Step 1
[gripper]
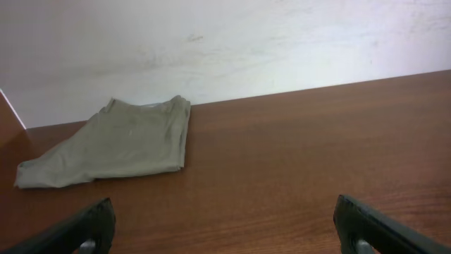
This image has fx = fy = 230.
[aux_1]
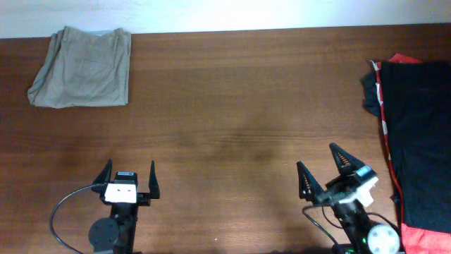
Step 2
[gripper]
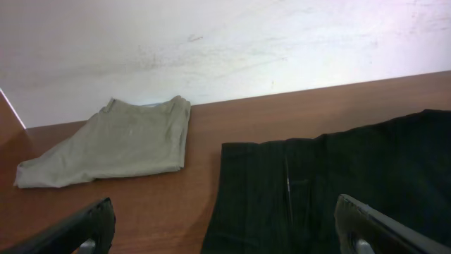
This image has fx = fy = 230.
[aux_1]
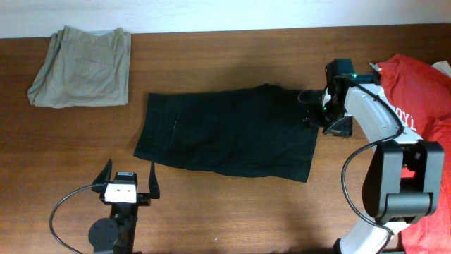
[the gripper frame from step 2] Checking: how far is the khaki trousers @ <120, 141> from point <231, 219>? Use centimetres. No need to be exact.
29
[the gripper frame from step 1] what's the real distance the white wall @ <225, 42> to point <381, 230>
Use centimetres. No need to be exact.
54
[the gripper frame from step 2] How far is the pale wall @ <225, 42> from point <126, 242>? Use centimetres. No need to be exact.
46
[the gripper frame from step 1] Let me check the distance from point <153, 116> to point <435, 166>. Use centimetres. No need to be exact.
52
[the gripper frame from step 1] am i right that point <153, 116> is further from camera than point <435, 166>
Yes
